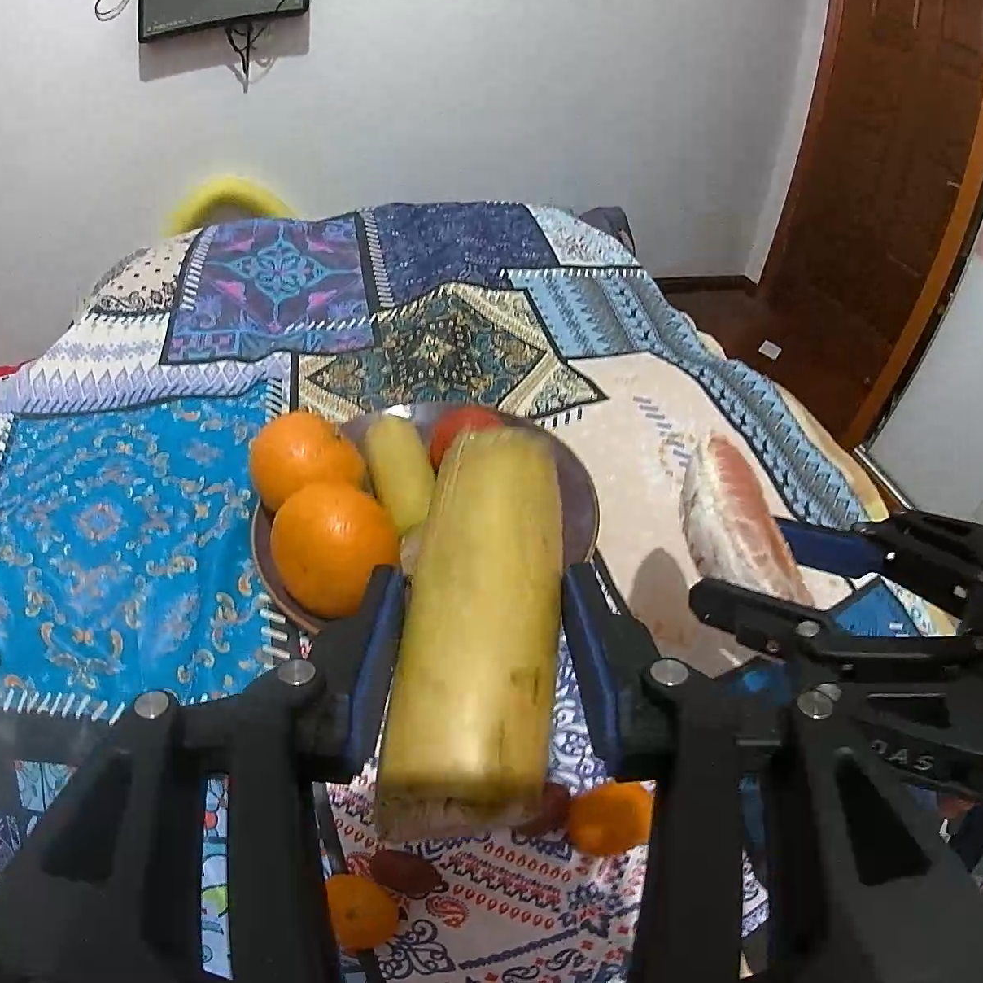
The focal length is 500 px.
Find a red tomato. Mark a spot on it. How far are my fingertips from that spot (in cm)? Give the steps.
Where the fingertips would meet: at (485, 580), depth ≈ 13.1 cm
Red tomato: at (477, 415), depth ≈ 29.0 cm
Forward = object depth - fingertip depth = 29.0 - 13.1 = 15.9 cm
Right of the fingertips ≈ -0.5 cm
Down from the fingertips ≈ -5.5 cm
Total distance = √(forward² + right² + down²) = √(15.9² + (-0.5)² + (-5.5)²) = 16.8 cm
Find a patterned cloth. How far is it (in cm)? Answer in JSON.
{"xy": [75, 570], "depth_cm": 20.7}
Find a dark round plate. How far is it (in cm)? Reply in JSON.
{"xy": [581, 514], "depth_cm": 27.2}
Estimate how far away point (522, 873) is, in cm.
15.0
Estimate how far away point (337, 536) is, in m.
0.206
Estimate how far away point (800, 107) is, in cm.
139.4
